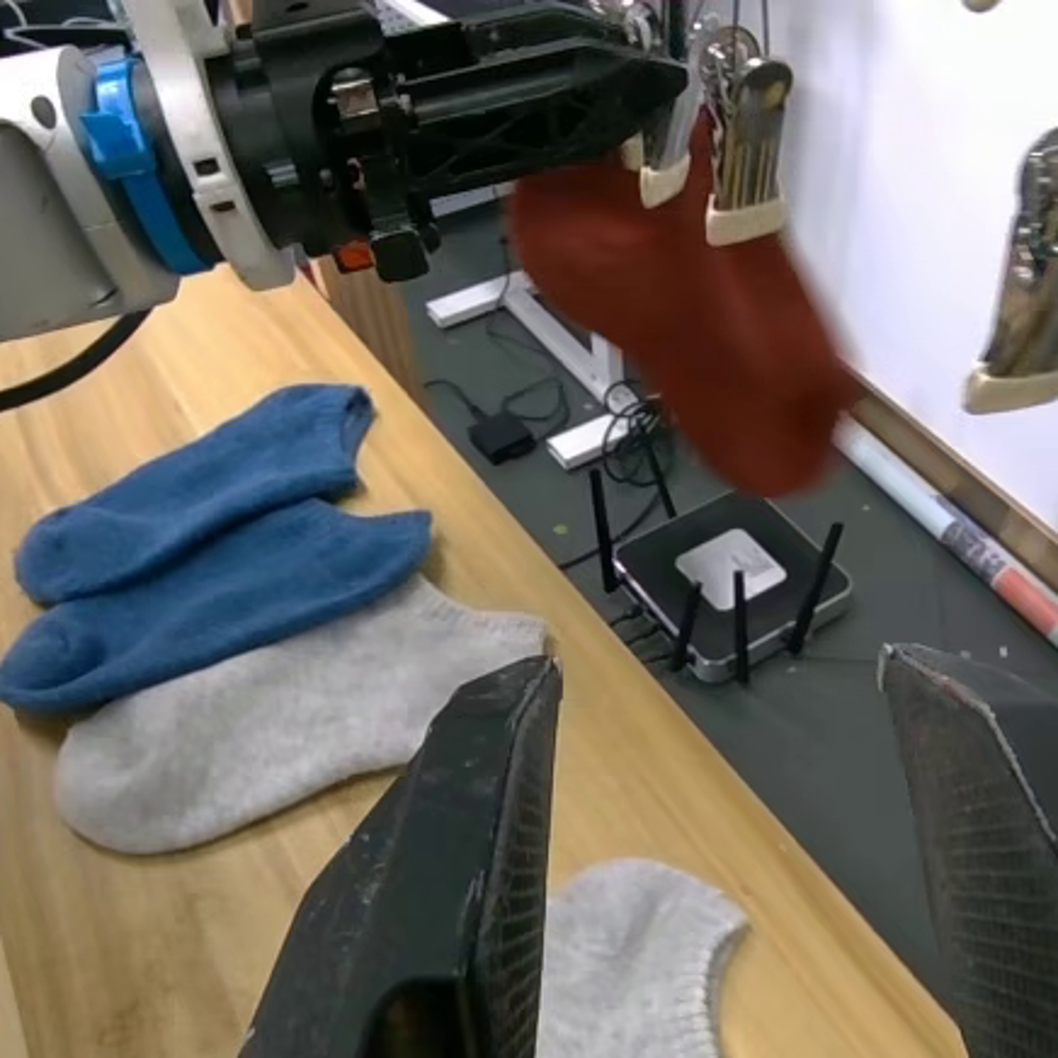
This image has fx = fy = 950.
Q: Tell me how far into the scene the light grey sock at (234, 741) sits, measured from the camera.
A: 34.9 cm
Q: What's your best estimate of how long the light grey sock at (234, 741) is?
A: 19.1 cm
